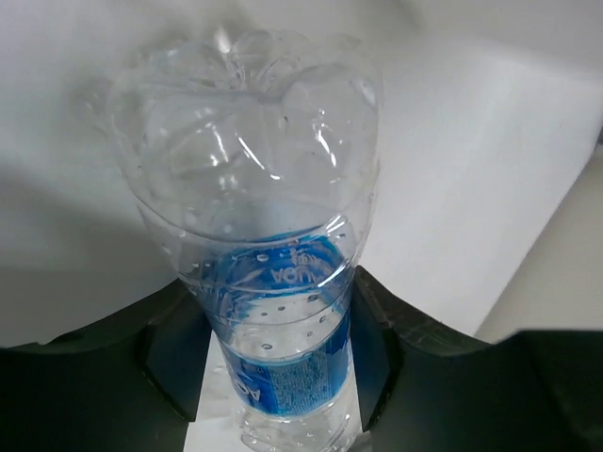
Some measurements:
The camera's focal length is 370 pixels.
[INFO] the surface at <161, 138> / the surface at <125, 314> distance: 5.4 cm
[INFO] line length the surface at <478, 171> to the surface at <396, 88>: 19.1 cm
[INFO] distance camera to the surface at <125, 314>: 9.1 cm
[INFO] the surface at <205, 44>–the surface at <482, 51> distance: 20.9 cm
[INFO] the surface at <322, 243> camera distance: 11.2 cm
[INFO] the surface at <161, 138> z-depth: 11.3 cm
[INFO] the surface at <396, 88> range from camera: 19.5 cm
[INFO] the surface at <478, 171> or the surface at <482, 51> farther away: the surface at <478, 171>
